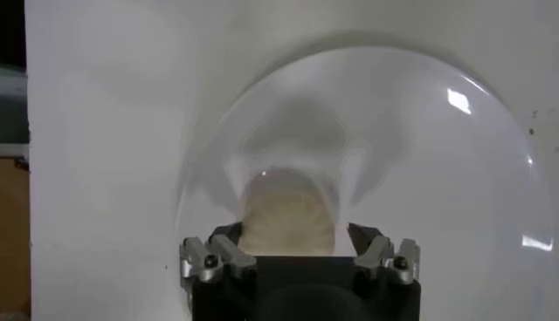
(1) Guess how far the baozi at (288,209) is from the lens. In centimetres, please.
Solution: Depth: 24.5 centimetres.
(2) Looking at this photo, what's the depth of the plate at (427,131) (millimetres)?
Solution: Its depth is about 251 millimetres.
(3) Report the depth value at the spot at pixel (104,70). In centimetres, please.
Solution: Close to 23.8 centimetres.
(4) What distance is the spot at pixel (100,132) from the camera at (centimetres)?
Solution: About 24.0 centimetres.
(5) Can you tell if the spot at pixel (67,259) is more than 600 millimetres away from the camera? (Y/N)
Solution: N
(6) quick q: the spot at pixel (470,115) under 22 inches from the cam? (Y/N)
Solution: Y
